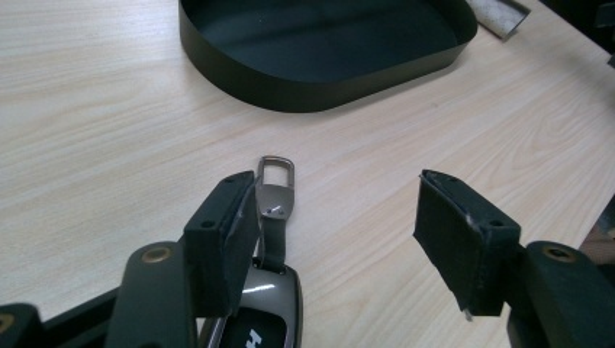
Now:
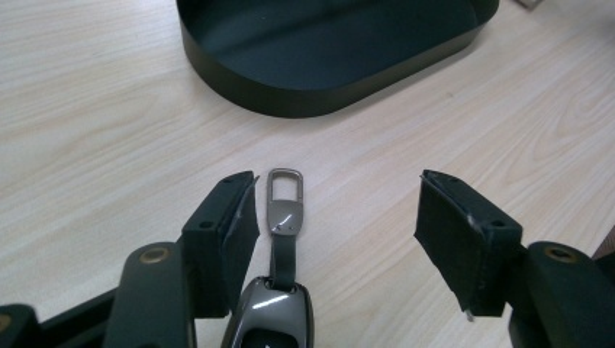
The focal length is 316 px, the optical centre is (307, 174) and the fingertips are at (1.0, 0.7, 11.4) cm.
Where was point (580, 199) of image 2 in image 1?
[557, 207]
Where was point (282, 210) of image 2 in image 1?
[272, 195]
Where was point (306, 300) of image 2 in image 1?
[296, 282]
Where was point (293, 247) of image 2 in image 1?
[283, 231]
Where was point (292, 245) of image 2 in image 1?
[281, 229]
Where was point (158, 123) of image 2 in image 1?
[149, 105]
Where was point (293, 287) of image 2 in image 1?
[283, 270]
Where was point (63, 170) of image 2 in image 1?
[42, 141]
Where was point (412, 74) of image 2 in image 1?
[400, 84]
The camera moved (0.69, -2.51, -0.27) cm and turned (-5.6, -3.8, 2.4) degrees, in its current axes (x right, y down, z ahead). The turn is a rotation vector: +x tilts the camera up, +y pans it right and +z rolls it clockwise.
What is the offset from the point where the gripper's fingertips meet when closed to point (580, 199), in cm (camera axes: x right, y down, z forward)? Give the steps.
In image 1: (557, 207)
Lens distortion: small
With the camera's turn undone = (557, 207) rotated by (5.6, 3.8, -2.4) degrees = (593, 166)
Shift in y = 166 - 199 = -33 px
Pixels from centre = 166 - 174 = -8 px
Depth = (focal length × move down - pixels from centre × move ahead) / shift = (316 × (-2.51) - (-8) × (-0.27)) / (-33) = (-793.16 - 2.16) / (-33) = -795.32 / (-33) = 24.1 cm
Right of the camera ≈ 21.1 cm
Down from the camera ≈ 1.9 cm
Offset = (right, down, depth) - fingertips = (21.1, 1.9, 24.1) - (1.0, 0.7, 11.4) = (20.1, 1.2, 12.7) cm
Between the fingers? no
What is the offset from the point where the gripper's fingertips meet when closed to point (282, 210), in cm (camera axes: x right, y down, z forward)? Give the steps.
In image 1: (272, 195)
Lens distortion: small
With the camera's turn undone = (272, 195) rotated by (5.6, 3.8, -2.4) degrees = (293, 165)
Shift in y = 165 - 210 = -45 px
Pixels from centre = 165 - 174 = -9 px
Depth = (focal length × move down - pixels from centre × move ahead) / shift = (316 × (-2.51) - (-9) × (-0.27)) / (-45) = (-793.16 - 2.43) / (-45) = -795.59 / (-45) = 17.7 cm
Right of the camera = (x - centre x) × depth / focal length = (282 - 307) × 17.7 / 316 = -1.4 cm
Down from the camera = (y - centre y) × depth / focal length = (210 - 174) × 17.7 / 316 = 2.0 cm
Offset = (right, down, depth) - fingertips = (-1.4, 2.0, 17.7) - (1.0, 0.7, 11.4) = (-2.4, 1.3, 6.3) cm
Between the fingers? no
